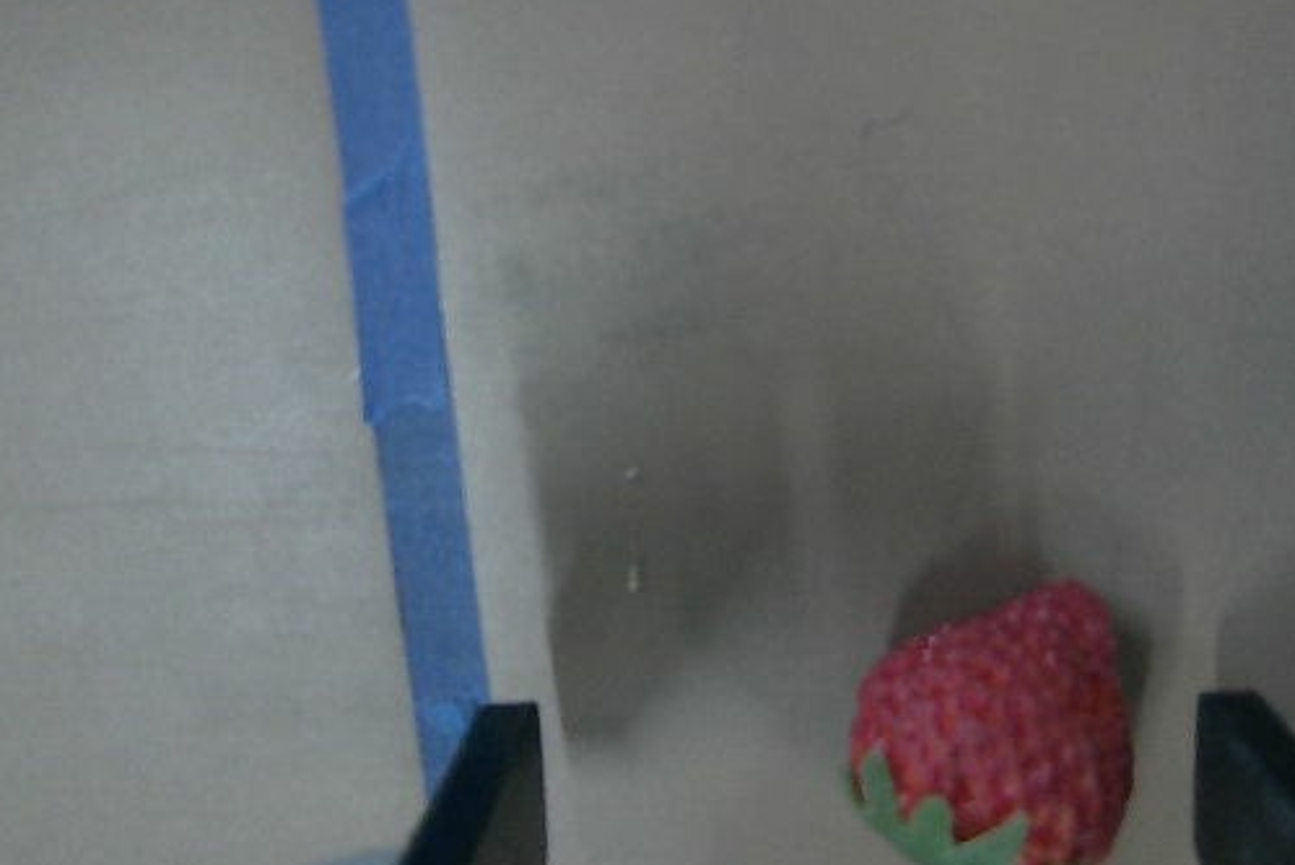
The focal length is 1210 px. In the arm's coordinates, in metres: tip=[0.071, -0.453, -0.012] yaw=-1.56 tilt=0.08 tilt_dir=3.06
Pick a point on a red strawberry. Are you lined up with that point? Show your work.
Red strawberry: at (990, 741)
Spot straight below the gripper: (863, 738)
Offset right in the image ~ 0.012 m
Offset up in the image ~ 0.017 m
Image right, in the arm's axes = (cos(yaw), sin(yaw)) = (cos(-1.56), sin(-1.56)) = (0.011, -1.000)
Image up, in the arm's axes = (-sin(yaw), cos(yaw)) = (1.000, 0.011)
Move = offset right * image right + offset up * image up = 0.012 * (0.011, -1.000) + 0.017 * (1.000, 0.011) = (0.017, -0.012) m
Goal = tip + move = (0.071, -0.453) + (0.017, -0.012) = (0.088, -0.465) m
Distance to move = sqrt(0.017**2 + (-0.012)**2) = 0.021 m
Lined up (within 0.02 m)? 0.021 >= 0.02, so no
